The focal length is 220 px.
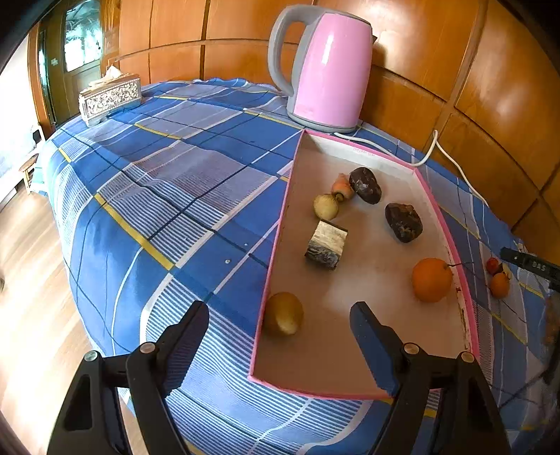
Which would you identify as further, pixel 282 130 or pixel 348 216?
pixel 282 130

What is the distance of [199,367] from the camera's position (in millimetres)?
119

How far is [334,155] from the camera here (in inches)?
11.52

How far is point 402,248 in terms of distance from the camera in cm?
19.4

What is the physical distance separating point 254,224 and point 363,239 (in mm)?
101

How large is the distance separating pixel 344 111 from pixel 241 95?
0.27 metres

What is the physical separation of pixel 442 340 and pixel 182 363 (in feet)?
0.66

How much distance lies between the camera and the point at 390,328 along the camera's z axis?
8.0cm

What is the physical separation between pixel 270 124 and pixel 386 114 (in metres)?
0.30

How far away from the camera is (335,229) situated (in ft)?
0.50

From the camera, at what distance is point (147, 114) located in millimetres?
362

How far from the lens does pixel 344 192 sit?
210 millimetres

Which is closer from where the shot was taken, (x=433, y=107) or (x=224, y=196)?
(x=224, y=196)

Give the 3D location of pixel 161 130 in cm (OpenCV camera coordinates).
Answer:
(-20.2, -17.0, 30.6)

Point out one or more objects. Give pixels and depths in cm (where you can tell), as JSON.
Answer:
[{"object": "pink kettle", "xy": [327, 64], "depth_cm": 27.2}, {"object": "pink tray", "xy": [277, 252]}, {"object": "tissue box", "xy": [110, 98]}, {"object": "cut block", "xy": [327, 245], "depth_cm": 14.7}, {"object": "yellowish fruit", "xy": [283, 312], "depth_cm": 11.3}, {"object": "pale round fruit", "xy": [325, 206], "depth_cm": 18.6}]

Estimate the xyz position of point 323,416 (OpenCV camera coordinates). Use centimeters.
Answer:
(2.9, 12.1, 9.9)

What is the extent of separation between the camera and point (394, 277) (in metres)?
0.17

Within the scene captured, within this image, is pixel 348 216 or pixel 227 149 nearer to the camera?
pixel 348 216
